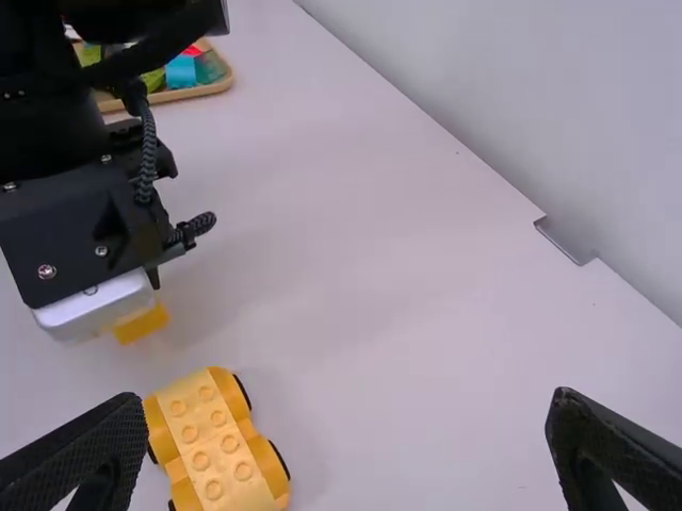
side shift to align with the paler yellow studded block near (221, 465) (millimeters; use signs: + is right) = -64
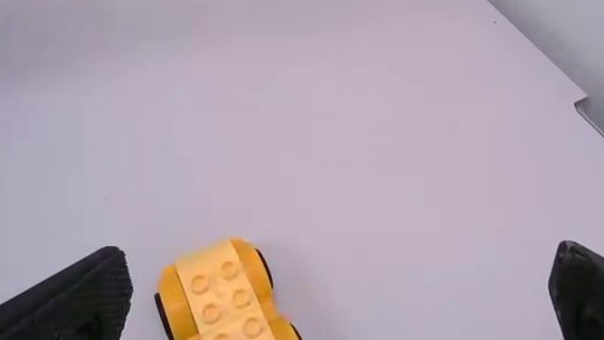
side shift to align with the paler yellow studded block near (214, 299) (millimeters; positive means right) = -63
